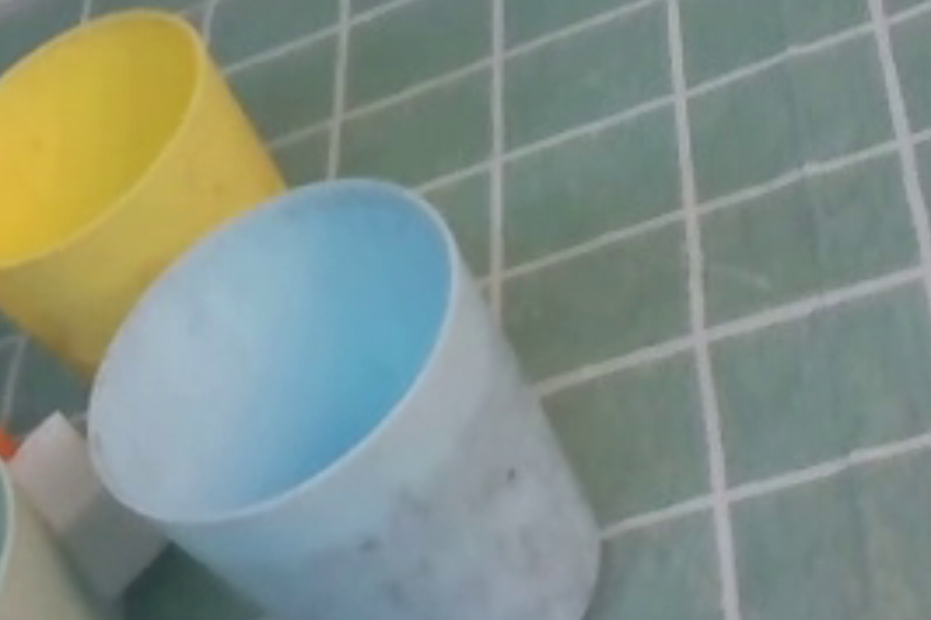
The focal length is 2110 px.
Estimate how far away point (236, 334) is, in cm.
43.2
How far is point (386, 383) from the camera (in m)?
0.438
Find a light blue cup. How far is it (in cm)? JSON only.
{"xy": [309, 408], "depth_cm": 44.0}
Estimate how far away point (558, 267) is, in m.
0.498
